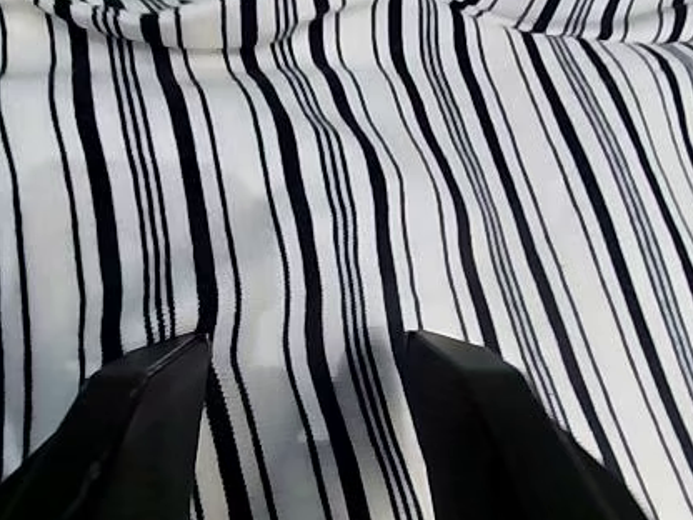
Prompt: Work out how far the spot at (533,230) is from the camera's viewpoint. [mm] A rough figure will do. Tell me briefly.
Response: Looking through the camera, the spot at (533,230) is about 146 mm away.

Prompt: What's the camera's distance to the spot at (458,305)? [mm] A rough figure will do. Tell me briefly.
Response: The z-distance from the camera to the spot at (458,305) is 129 mm.

Prompt: Give me the range from the camera to the spot at (329,22). [mm] A rough figure will do. Tell me briefly.
Response: The z-distance from the camera to the spot at (329,22) is 154 mm.

Prompt: The spot at (535,119) is how far from the camera? [mm] A rough figure will do. Tell me briefly.
Response: The spot at (535,119) appears at a camera distance of 163 mm.

Prompt: What's the distance to the spot at (577,57) from the camera position? [mm] A rough figure will do. Tell me briefly.
Response: The depth of the spot at (577,57) is 179 mm.

Prompt: Find the depth of the spot at (195,7). [mm] A rough figure will do. Tell me briefly.
Response: The spot at (195,7) is at a depth of 136 mm.

